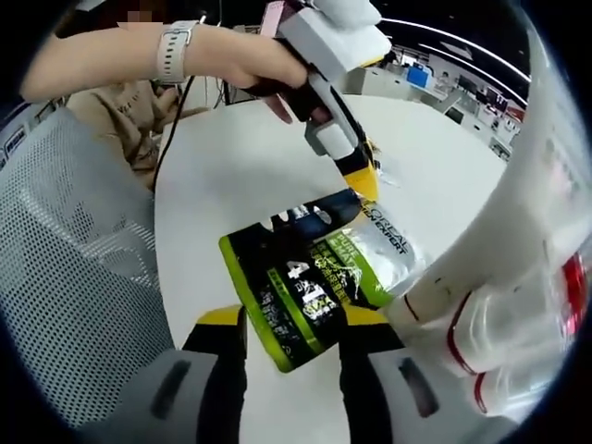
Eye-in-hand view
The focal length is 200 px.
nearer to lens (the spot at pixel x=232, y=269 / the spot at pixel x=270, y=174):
spot at pixel x=232, y=269
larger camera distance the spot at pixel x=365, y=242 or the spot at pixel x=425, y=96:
spot at pixel x=425, y=96
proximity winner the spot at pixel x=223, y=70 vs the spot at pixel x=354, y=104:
spot at pixel x=223, y=70
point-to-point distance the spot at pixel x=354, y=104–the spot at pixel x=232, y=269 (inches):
20
